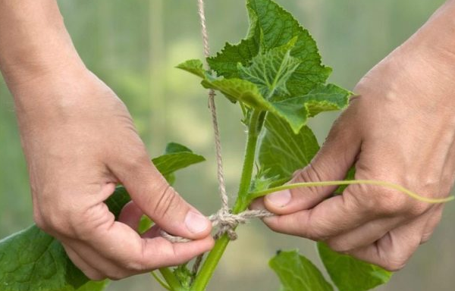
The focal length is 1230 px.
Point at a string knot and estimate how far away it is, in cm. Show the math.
Location: (224, 223)
Endpoints: (164, 237), (271, 213)
Span in pixels = sqrt((271 - 164)^2 + (237 - 213)^2) = 110 px
True span: about 7.0 cm
Depth = focal length * true span / span in pixels = 1230 * 7.0 / 110 = 78.3 cm
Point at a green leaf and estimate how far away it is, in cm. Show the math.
Location: (268, 75)
Endpoints: (179, 67), (343, 107)
Span in pixels = sqrt((343 - 179)^2 + (107 - 67)^2) = 169 px
True span: about 9.7 cm
Depth = focal length * true span / span in pixels = 1230 * 9.7 / 169 = 70.6 cm
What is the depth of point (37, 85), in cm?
74.6
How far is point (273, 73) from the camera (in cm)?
73.5
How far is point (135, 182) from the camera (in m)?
0.754
